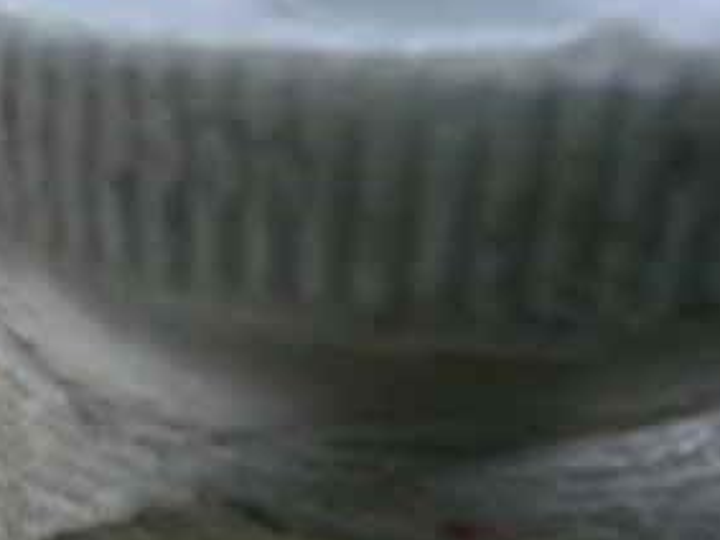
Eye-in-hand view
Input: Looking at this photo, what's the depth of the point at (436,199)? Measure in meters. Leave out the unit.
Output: 0.046
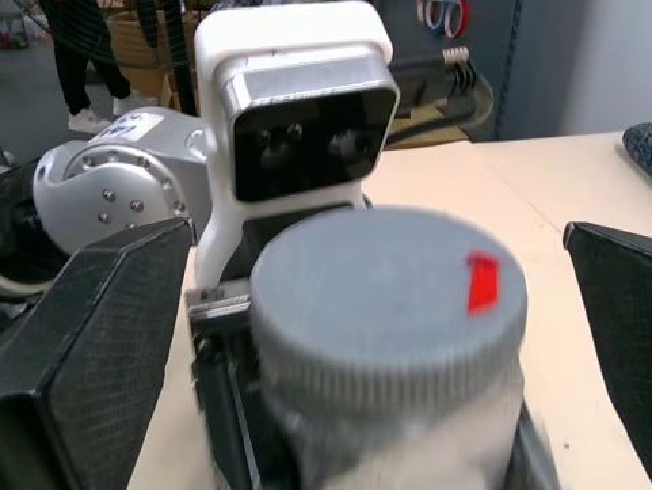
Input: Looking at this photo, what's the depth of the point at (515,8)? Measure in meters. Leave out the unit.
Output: 0.888
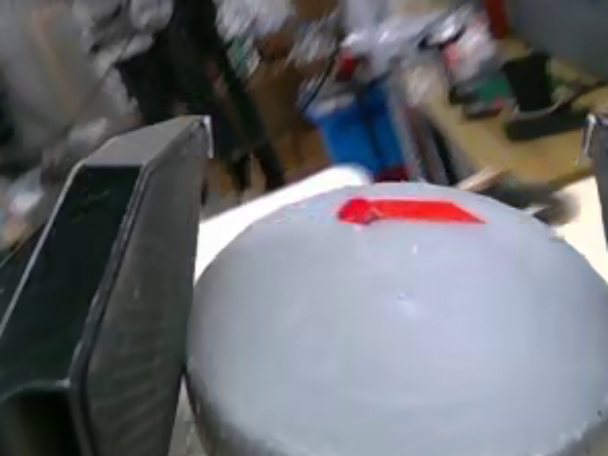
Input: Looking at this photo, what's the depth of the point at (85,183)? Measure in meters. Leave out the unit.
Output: 0.077
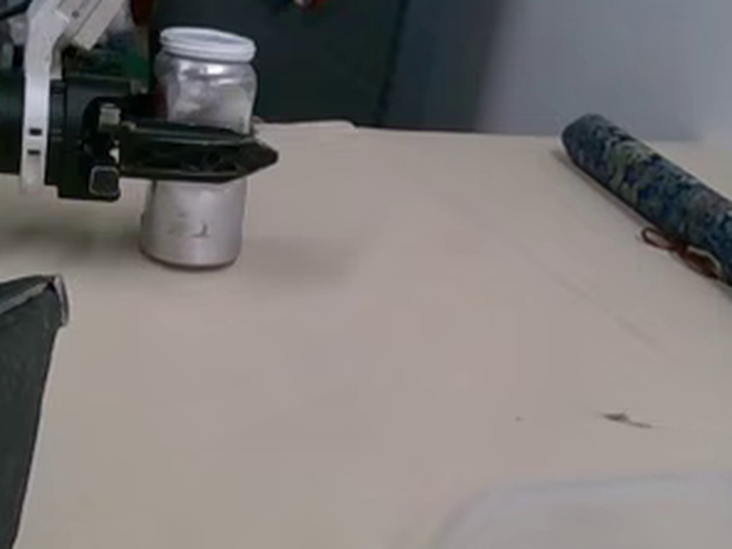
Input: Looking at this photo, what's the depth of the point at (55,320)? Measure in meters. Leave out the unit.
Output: 0.102
